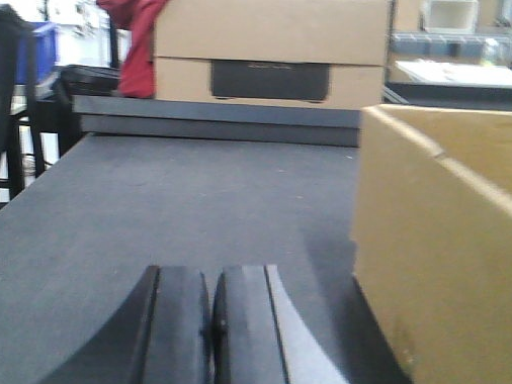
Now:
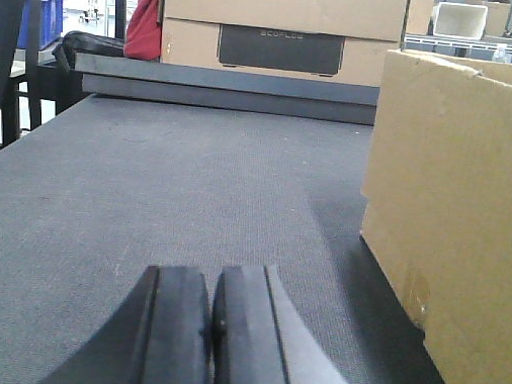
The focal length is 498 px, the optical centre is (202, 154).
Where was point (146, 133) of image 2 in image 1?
[145, 174]
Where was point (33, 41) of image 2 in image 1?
[31, 77]
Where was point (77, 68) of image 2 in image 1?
[75, 109]
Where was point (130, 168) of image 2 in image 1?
[132, 216]
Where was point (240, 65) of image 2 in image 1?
[232, 97]
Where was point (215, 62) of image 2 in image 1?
[207, 95]
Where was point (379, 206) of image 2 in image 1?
[368, 254]
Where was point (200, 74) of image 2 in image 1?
[194, 108]
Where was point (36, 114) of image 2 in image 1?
[39, 147]
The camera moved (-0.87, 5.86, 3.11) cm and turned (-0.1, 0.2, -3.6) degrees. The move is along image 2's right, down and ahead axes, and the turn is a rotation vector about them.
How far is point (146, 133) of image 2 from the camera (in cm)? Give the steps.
In image 1: (145, 174)
Lens distortion: small
Without the rotation = (145, 174) rotated by (0.1, -0.2, 3.6) degrees = (142, 169)
Parallax in y = 169 - 133 = 36 px
Pixels from centre = 169 - 154 = 15 px
Depth = (focal length · move down - pixels from centre · move ahead) / parallax = (498 · 5.86 - 15 · 3.11) / 36 = (2918.28 - 46.65) / 36 = 2871.63 / 36 = 79.8 cm
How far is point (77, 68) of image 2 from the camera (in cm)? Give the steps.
In image 1: (75, 109)
Lens distortion: small
Without the rotation = (75, 109) rotated by (0.1, -0.2, 3.6) degrees = (76, 100)
Parallax in y = 100 - 68 = 32 px
Pixels from centre = 100 - 154 = -54 px
Depth = (focal length · move down - pixels from centre · move ahead) / parallax = (498 · 5.86 - (-54) · 3.11) / 32 = (2918.28 - (-167.94)) / 32 = 3086.22 / 32 = 96.4 cm
